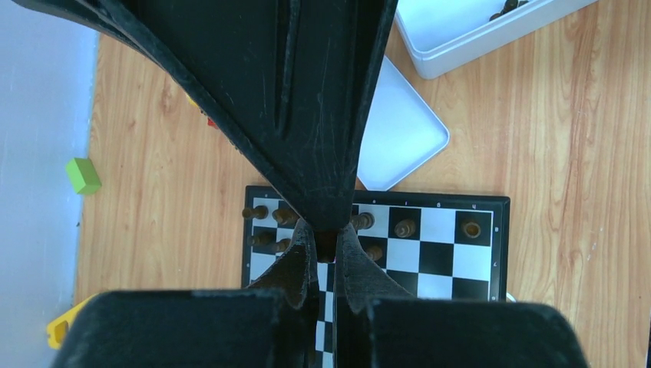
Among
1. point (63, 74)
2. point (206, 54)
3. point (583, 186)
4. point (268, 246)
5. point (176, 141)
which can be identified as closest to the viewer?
point (206, 54)

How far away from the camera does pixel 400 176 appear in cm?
34.6

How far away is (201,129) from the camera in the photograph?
1.443 feet

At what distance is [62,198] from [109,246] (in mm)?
108

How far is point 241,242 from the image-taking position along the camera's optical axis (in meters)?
0.413

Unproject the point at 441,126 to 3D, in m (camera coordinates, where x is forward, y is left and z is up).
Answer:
(0.334, -0.111, 0.062)

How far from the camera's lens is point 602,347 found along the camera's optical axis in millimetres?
286

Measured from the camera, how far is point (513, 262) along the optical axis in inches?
12.26

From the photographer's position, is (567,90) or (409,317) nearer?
(409,317)

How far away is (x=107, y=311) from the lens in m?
0.033

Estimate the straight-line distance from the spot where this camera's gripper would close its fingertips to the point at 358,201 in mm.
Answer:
200

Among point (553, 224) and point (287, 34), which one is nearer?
point (287, 34)

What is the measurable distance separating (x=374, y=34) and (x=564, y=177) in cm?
29.8

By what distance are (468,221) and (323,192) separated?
251mm

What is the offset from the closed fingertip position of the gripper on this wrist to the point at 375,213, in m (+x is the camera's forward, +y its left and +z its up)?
(0.191, -0.047, -0.010)

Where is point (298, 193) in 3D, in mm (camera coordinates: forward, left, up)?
(95, 9, -2)

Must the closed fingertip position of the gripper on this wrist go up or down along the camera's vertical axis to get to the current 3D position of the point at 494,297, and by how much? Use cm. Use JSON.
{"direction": "down", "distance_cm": 8.4}

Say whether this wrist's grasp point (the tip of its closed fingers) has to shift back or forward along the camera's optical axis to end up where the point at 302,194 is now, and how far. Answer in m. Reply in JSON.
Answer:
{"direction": "back", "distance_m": 0.054}

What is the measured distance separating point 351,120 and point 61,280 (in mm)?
618

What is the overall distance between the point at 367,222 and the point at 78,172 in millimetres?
439

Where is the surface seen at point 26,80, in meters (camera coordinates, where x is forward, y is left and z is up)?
(0.450, 0.418, 0.147)

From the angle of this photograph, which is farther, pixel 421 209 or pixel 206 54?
pixel 421 209

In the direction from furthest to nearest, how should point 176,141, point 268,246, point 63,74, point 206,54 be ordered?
1. point 63,74
2. point 176,141
3. point 268,246
4. point 206,54

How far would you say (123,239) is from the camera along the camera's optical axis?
1.581 feet

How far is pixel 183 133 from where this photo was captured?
45.0 centimetres

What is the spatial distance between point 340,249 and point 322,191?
2.0 cm

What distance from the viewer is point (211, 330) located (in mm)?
31
